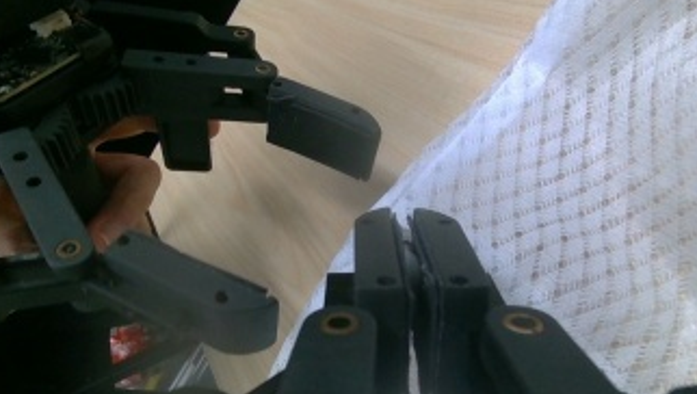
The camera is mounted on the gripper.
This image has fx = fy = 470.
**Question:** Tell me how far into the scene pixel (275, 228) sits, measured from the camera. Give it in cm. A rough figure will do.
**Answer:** Its depth is about 24 centimetres.

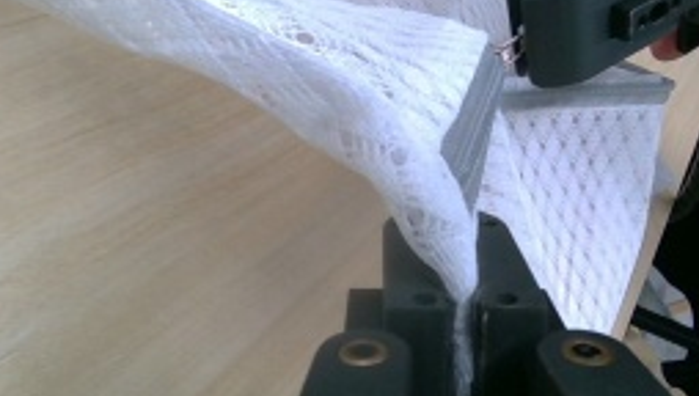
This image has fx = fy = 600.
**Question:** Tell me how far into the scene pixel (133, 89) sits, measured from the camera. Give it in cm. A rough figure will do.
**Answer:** Its depth is about 14 centimetres.

